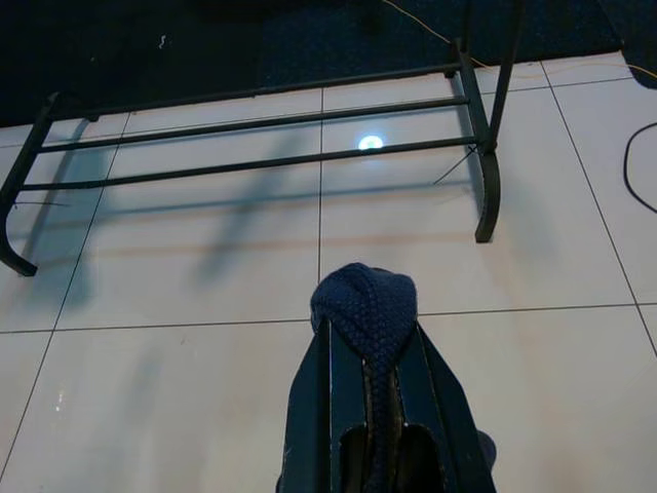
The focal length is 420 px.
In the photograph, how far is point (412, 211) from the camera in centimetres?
88.4

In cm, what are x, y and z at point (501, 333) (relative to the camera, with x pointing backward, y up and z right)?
(-73.6, -16.4, 30.4)

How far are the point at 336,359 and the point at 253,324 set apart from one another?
0.758 m

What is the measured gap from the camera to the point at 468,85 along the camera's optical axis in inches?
33.26

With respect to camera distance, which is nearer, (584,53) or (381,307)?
(381,307)

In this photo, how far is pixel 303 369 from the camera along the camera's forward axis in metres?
0.082

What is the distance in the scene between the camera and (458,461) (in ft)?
0.219

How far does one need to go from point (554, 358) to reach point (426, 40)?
869 millimetres

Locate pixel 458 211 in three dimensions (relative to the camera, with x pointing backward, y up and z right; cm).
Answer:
(-86.9, 6.4, 26.8)

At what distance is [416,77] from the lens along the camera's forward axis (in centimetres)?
108.1

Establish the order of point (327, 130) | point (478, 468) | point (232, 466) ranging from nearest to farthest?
point (478, 468) < point (232, 466) < point (327, 130)

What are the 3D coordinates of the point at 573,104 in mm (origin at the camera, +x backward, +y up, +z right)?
(-965, 322, 568)

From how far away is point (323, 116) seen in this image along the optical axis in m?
0.905

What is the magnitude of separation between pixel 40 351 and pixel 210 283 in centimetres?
37.5

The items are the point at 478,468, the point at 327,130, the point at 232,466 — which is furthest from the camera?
the point at 327,130

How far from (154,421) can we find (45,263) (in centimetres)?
48.6

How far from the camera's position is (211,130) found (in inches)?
37.01

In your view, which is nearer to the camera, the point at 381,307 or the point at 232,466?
the point at 381,307

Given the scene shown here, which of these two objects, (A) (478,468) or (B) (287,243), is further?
(B) (287,243)

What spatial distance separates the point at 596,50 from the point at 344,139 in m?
0.673

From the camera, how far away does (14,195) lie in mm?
902

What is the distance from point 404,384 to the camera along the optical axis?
77 mm

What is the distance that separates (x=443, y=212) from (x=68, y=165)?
0.986m
